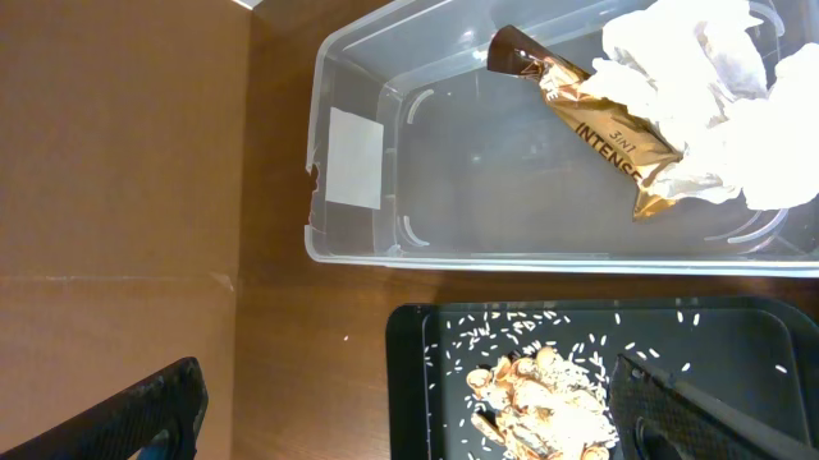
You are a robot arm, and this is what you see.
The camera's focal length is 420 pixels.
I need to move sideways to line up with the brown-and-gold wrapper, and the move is 130 millimeters right.
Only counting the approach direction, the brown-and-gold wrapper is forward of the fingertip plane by 188 millimeters.
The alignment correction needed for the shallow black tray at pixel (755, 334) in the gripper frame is 195 millimeters right and 82 millimeters down.
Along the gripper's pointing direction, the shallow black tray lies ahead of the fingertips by 112 millimeters.
